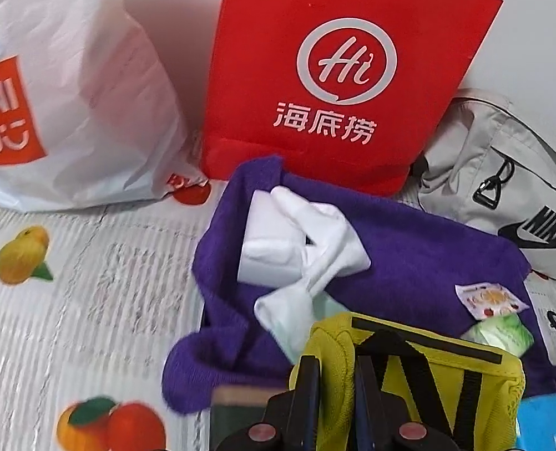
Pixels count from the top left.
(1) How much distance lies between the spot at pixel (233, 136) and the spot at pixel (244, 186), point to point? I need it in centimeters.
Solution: 5.5
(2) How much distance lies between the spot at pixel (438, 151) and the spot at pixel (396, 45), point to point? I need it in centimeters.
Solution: 15.2
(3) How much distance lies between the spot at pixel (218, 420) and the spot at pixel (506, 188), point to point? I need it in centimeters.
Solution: 37.0
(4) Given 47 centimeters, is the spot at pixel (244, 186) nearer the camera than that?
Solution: Yes
